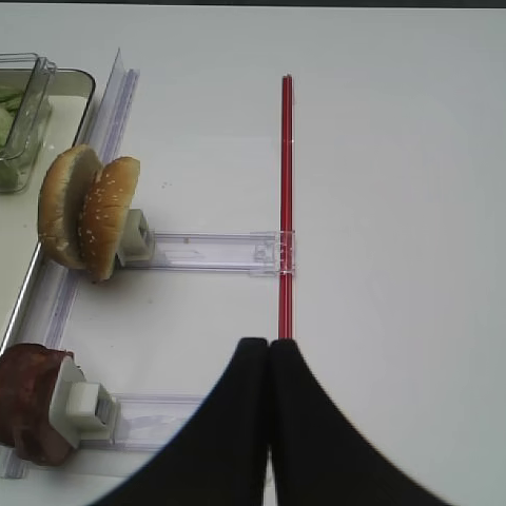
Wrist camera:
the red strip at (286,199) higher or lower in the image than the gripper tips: higher
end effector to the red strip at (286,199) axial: 0.326 metres
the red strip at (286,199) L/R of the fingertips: right
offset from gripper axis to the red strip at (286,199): 0.017 metres right / 0.059 metres down
